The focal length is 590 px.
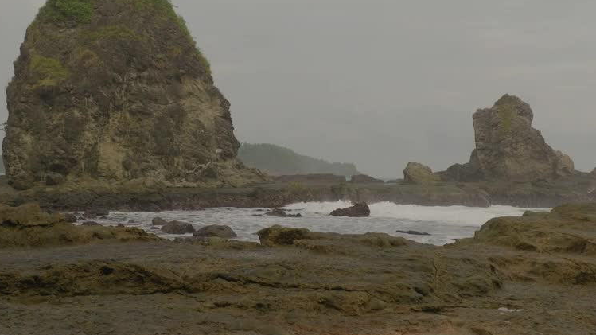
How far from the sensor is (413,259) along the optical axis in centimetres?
1159

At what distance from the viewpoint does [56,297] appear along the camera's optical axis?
30.1ft

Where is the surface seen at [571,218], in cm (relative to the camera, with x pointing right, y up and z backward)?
(762, -138, -1756)

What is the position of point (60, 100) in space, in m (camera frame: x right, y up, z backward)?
(-16.75, 4.68, -40.06)

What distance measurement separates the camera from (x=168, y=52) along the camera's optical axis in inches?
1803

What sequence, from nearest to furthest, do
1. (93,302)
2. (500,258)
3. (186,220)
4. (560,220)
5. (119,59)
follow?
(93,302) → (500,258) → (560,220) → (186,220) → (119,59)

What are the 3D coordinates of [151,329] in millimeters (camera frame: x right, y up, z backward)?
(-1949, -2127, -7851)

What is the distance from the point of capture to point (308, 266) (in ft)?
35.2

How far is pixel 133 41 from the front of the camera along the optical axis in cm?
4334

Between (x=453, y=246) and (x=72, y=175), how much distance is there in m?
31.1

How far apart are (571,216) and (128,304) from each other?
13.5 metres

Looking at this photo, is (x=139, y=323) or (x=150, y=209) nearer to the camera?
(x=139, y=323)

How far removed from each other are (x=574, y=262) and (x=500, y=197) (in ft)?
117

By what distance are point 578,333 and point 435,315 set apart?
1.85m

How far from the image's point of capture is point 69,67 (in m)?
41.1

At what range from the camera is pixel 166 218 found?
28.9 metres

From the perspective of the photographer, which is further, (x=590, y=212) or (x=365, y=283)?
(x=590, y=212)

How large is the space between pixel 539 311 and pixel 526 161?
4888 cm

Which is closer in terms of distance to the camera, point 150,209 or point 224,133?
point 150,209

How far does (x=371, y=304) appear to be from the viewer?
9.32m

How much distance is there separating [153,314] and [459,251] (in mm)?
7474

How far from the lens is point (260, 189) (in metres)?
39.7

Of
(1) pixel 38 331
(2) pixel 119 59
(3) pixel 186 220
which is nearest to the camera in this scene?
(1) pixel 38 331
